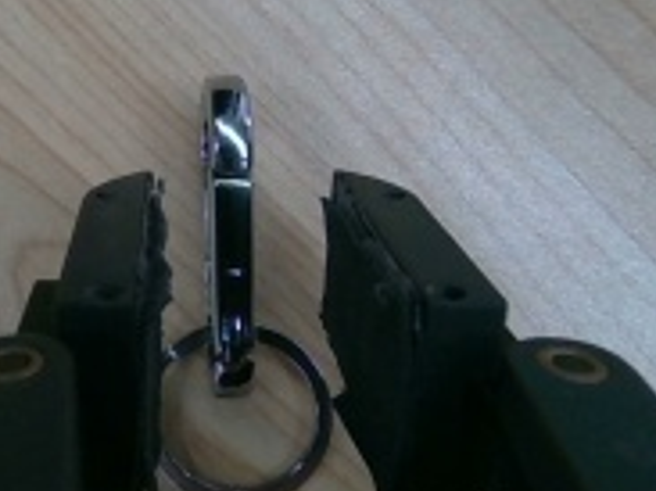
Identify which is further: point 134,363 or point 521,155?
point 521,155

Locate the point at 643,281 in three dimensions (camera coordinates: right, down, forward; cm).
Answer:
(4.9, 0.5, 13.6)

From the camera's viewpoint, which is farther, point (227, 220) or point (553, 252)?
point (553, 252)

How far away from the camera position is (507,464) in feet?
0.249

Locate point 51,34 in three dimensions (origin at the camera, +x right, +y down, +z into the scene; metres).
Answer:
(-0.048, -0.037, 0.128)

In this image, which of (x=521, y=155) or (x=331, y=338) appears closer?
(x=331, y=338)

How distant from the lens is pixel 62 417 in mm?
61

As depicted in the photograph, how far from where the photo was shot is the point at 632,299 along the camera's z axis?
0.444 ft

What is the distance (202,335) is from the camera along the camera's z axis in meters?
0.129

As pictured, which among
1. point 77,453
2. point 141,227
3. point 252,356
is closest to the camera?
point 77,453

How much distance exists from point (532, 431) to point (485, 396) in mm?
10

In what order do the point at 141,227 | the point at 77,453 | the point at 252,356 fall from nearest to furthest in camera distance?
the point at 77,453 → the point at 141,227 → the point at 252,356

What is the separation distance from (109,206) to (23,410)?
0.032 meters

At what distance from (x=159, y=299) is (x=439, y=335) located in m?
0.032

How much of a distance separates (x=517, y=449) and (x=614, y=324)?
71 millimetres

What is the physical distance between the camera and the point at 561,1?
13.6cm

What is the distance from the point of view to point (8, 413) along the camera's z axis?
0.060 meters

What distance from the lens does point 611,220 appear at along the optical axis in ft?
0.445

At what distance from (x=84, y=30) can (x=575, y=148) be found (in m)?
0.084

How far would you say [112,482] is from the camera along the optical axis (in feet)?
0.249

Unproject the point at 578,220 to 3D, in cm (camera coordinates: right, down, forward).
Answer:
(3.9, -0.4, 13.5)

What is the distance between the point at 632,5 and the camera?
5.40 inches

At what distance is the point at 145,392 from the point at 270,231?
5.8cm
